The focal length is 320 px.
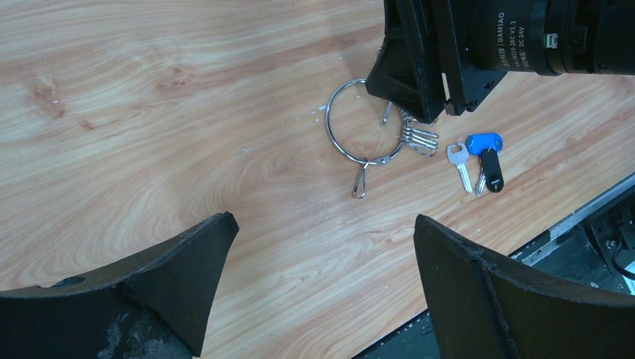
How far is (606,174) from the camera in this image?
1.316ft

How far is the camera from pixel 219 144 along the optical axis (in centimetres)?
26.5

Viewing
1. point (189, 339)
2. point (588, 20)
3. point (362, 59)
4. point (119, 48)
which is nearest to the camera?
point (189, 339)

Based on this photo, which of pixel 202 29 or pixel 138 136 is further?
pixel 202 29

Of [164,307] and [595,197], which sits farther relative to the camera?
[595,197]

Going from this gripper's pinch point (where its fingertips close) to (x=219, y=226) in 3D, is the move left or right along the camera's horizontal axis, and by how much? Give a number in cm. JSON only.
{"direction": "left", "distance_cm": 4.1}

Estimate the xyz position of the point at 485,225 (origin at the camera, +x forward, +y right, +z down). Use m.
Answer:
(0.335, 0.169, 0.044)

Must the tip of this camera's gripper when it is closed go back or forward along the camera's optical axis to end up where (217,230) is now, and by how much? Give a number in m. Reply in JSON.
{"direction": "back", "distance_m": 0.018}

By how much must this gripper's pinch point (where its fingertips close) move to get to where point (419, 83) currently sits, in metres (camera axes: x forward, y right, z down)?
(0.051, 0.061, -0.079)

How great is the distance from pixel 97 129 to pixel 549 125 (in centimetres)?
46.1

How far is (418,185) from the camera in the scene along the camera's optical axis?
317 millimetres

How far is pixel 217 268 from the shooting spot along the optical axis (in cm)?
13.1

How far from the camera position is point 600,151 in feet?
1.32

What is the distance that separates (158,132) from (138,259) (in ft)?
0.62

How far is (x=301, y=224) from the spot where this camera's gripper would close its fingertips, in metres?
0.13

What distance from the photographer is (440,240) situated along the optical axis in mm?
117

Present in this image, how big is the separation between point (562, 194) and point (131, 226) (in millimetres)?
444

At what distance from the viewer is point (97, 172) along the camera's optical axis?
237 millimetres

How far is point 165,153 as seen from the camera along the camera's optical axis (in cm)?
25.2

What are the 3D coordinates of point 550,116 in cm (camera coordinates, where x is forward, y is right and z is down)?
(38.4, 27.2, -8.0)

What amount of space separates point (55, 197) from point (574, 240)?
504mm

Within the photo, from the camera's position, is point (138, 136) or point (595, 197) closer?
point (138, 136)

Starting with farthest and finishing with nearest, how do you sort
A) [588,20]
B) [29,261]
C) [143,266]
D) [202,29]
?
[202,29] > [29,261] > [588,20] > [143,266]

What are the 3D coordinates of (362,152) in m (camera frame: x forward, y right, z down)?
(0.303, 0.036, -0.029)

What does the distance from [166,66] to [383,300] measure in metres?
0.27

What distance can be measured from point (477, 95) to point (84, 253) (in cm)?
28.7

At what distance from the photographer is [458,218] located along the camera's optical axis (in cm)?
32.7
